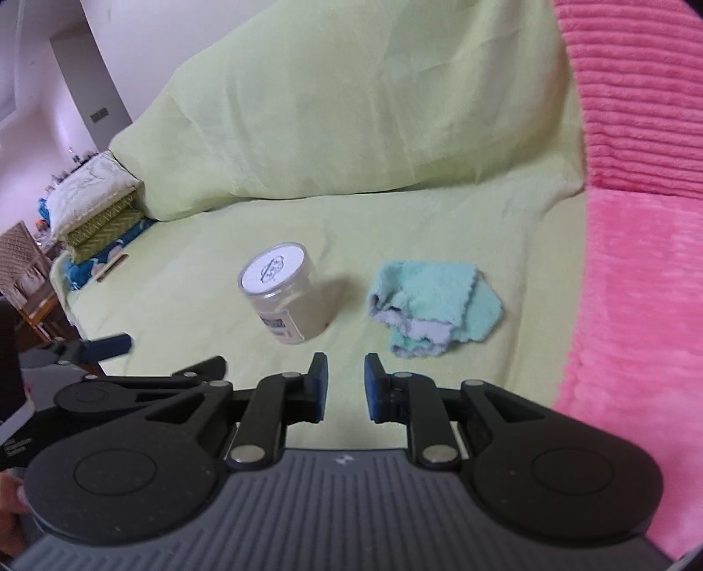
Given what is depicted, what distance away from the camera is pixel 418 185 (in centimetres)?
57.3

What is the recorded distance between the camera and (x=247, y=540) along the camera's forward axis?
0.035 metres

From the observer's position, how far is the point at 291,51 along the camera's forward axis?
502 millimetres

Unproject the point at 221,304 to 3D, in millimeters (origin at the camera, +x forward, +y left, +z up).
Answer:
(511, 207, -41)

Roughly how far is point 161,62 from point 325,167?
1086mm

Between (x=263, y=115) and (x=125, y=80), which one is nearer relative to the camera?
(x=263, y=115)

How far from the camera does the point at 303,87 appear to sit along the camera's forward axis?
1.771ft

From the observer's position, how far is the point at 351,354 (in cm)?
33.2

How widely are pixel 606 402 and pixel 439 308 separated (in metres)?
0.185

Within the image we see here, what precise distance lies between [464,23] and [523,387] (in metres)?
0.449

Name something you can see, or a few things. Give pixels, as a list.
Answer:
- pink ribbed blanket (636, 264)

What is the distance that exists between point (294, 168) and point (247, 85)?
225 millimetres

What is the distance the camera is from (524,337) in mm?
267

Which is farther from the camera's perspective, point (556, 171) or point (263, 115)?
point (263, 115)

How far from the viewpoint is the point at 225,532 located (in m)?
0.035

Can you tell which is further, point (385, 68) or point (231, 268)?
point (231, 268)

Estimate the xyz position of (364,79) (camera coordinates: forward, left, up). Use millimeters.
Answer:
(464, -28, 325)

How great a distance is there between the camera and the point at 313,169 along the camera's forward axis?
665mm
